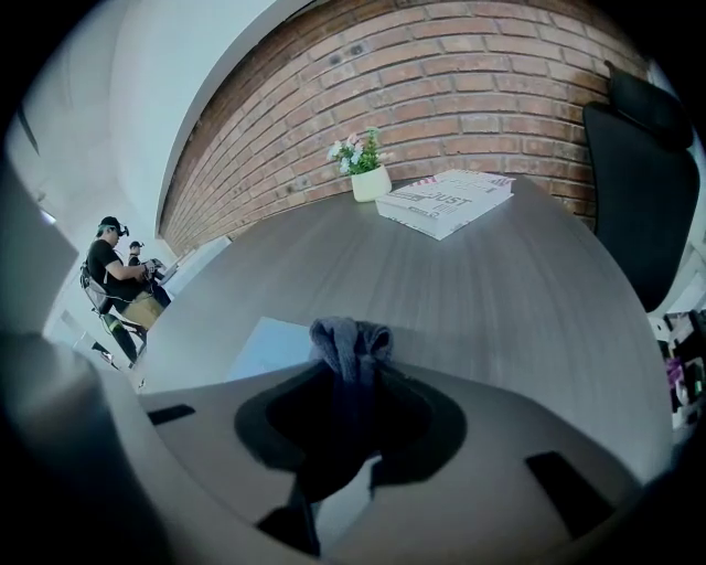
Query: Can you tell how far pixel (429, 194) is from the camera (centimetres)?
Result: I'd estimate 26.2 cm.
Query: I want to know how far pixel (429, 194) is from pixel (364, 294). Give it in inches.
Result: My estimate is 8.7 in.
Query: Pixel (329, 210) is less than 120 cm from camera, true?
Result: yes
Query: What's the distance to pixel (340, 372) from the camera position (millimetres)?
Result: Close to 83 mm.
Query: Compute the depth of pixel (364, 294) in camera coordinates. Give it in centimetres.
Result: It's roughly 19.4 cm from the lens.
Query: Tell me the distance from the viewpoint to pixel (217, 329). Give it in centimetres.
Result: Close to 24.2 cm.
